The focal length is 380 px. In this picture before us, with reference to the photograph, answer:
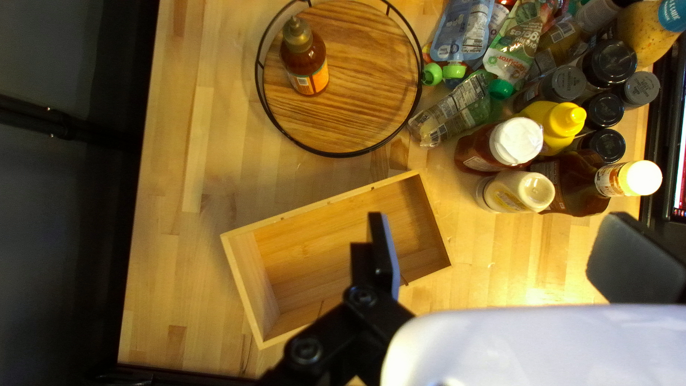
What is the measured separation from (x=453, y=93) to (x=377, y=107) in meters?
0.110

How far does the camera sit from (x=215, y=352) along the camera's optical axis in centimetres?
57.3

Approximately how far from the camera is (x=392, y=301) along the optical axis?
10.3cm

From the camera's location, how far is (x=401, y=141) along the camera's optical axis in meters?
0.573

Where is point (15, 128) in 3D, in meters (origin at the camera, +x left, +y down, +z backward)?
(0.472, -0.103, -0.543)

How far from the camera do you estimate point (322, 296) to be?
1.841ft

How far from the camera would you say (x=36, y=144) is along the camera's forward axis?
0.576 meters

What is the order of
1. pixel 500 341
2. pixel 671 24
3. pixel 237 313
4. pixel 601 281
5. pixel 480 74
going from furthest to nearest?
pixel 237 313 > pixel 480 74 > pixel 671 24 > pixel 601 281 > pixel 500 341

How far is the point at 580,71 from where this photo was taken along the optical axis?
0.459 m

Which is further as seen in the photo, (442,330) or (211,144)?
(211,144)

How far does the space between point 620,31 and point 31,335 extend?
0.949m

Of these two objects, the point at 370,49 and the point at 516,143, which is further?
the point at 370,49

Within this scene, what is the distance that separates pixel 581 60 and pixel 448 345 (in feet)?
1.712

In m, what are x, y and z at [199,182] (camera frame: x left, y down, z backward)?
(0.218, -0.027, -0.578)

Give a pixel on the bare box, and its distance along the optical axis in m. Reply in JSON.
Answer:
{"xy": [321, 250], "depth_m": 0.563}

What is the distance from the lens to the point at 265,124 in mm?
578

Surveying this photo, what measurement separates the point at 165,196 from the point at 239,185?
0.383ft

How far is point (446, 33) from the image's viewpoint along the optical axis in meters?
0.554
